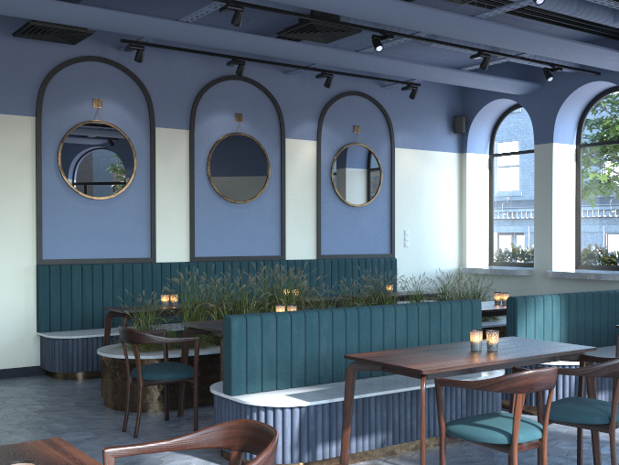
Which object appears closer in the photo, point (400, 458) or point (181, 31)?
point (400, 458)

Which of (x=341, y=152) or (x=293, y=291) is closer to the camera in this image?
(x=293, y=291)

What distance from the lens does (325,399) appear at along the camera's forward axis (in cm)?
493

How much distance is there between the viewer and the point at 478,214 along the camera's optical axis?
12.0 metres

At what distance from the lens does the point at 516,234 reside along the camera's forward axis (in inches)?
462

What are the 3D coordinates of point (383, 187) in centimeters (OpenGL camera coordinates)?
(102, 62, -1116)

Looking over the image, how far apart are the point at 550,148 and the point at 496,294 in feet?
10.7

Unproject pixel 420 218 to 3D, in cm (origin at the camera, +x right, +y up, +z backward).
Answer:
(158, 20, -1153)

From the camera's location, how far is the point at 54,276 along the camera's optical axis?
8637 millimetres

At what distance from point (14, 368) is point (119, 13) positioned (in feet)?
12.2

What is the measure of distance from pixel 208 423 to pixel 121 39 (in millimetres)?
4313

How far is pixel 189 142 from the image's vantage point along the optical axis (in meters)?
9.56

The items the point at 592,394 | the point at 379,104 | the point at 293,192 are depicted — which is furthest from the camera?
the point at 379,104

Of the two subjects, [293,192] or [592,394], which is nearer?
[592,394]

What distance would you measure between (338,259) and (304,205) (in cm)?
86

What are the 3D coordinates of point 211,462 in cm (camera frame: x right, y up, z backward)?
(-62, -147, -520)

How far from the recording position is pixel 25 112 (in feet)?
28.1

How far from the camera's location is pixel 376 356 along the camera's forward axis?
463 centimetres

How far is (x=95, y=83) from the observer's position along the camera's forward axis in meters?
8.98

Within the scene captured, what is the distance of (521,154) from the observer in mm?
11639

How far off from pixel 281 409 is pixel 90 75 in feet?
17.7

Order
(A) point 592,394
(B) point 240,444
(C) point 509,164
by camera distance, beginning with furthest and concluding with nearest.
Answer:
(C) point 509,164
(A) point 592,394
(B) point 240,444

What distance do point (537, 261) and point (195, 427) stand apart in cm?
626
